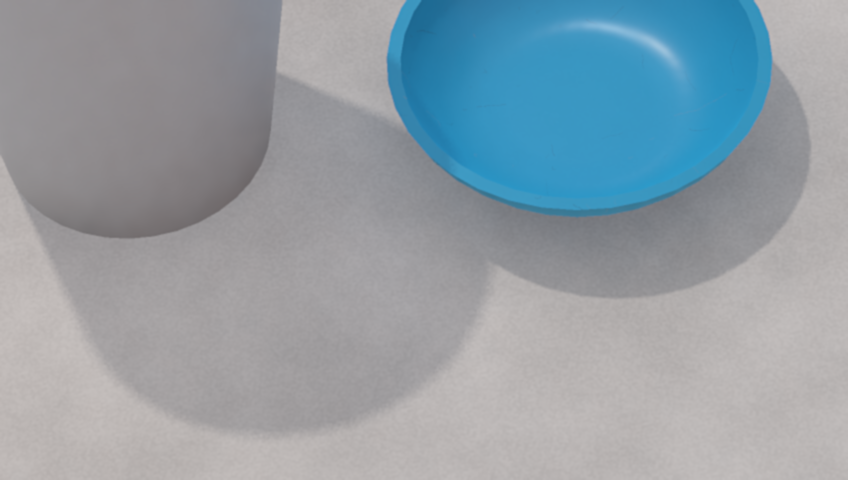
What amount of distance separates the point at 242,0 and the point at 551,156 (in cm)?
9.0

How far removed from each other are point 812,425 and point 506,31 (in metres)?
0.12

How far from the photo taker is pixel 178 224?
73.5 centimetres

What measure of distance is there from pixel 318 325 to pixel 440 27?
76 mm

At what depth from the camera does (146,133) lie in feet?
2.30

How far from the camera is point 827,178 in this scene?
73.8 centimetres

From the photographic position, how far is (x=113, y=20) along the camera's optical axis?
66.5 cm

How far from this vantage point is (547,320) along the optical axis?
71.9cm

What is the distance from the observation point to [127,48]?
67.4 centimetres

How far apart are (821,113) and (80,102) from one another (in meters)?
0.17

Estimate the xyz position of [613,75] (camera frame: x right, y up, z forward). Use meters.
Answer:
(0.041, 0.036, 0.753)

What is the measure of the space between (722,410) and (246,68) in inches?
4.70

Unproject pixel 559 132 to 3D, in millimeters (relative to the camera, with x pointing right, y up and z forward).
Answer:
(29, 23, 744)

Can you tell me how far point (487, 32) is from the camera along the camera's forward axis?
75.9 cm

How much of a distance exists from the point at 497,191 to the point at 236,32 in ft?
0.22

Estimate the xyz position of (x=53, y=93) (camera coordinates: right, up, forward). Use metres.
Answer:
(-0.074, 0.029, 0.688)

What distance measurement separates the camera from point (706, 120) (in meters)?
0.74

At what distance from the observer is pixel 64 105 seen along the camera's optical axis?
69.1 centimetres
